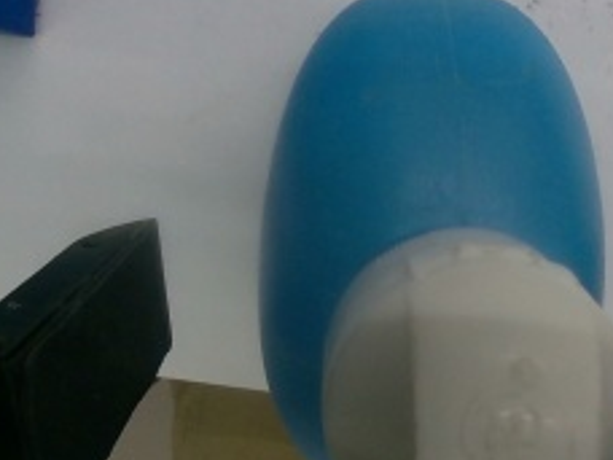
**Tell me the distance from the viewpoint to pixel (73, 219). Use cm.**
25.1cm

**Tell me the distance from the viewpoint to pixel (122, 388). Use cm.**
8.5cm

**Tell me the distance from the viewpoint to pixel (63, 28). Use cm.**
23.3cm

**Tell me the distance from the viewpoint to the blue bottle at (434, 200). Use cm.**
6.8cm

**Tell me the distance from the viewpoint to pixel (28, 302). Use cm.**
7.3cm

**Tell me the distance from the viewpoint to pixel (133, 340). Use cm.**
8.8cm

